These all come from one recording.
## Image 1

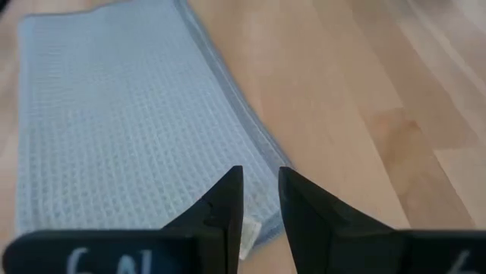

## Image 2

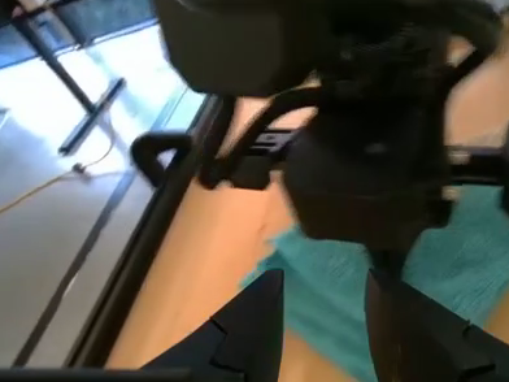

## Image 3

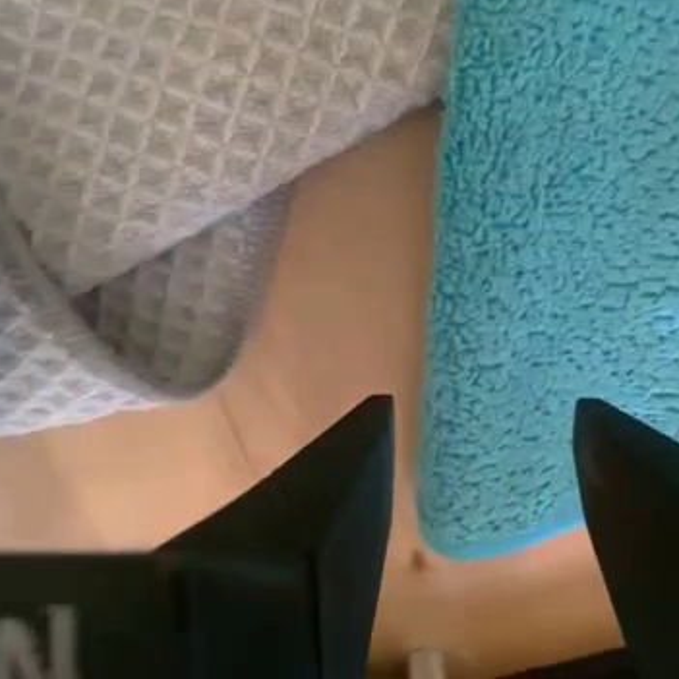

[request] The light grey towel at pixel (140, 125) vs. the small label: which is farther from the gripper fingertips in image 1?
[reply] the light grey towel
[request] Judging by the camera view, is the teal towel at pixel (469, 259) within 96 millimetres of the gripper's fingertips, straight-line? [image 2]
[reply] no
